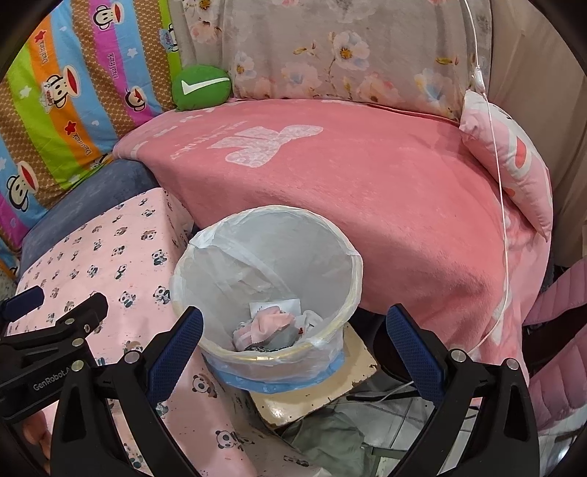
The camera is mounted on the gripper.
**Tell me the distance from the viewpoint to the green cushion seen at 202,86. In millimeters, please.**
roughly 939 mm

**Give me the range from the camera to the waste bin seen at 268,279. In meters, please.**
roughly 0.457 m

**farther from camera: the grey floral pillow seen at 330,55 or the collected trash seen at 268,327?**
the grey floral pillow

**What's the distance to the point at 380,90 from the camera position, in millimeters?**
roughly 677 mm

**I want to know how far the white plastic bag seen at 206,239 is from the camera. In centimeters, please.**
roughly 32.1 cm

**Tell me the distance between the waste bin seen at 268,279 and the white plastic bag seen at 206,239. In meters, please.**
roughly 0.175 m

